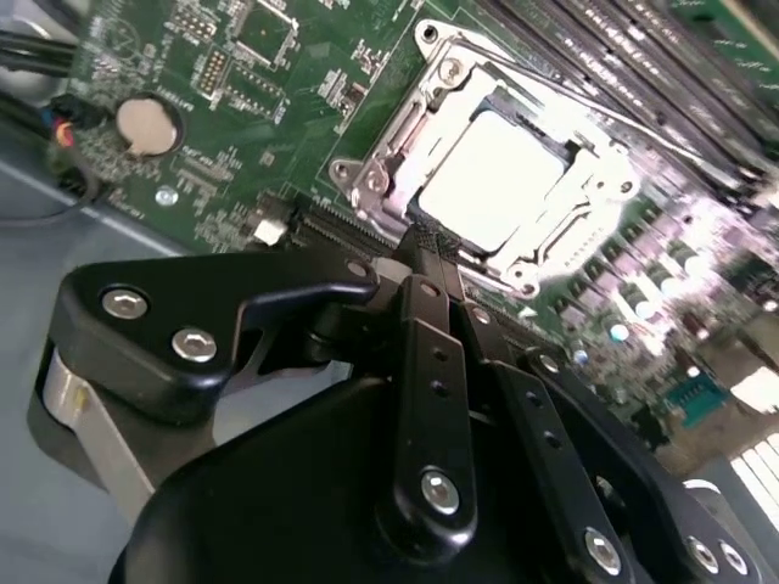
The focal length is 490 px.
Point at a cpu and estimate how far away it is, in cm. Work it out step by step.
Pixel: (493, 183)
Edges: (455, 232), (529, 132)
Size in pixels = √((529 − 455)² + (232 − 132)²) = 124 px
Real size ≈ 4.4 cm
Distance from the camera = focal length × real size ÷ size in pixels = 490 × 4.4 ÷ 124 = 17.4 cm
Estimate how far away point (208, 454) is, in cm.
6.3
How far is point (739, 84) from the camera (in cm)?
16.3
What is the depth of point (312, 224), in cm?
19.0
